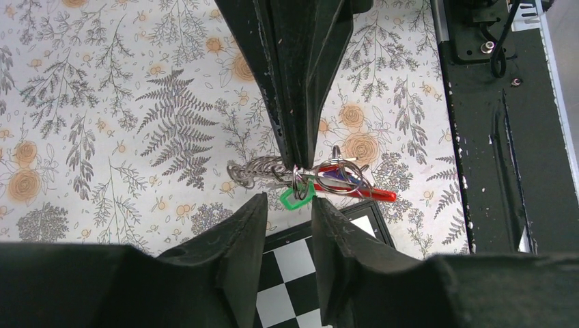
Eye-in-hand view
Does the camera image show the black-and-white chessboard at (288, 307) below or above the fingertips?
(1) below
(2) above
1

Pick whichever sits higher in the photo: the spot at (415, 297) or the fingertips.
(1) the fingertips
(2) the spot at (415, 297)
1

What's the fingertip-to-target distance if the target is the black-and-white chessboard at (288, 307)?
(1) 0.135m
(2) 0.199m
2

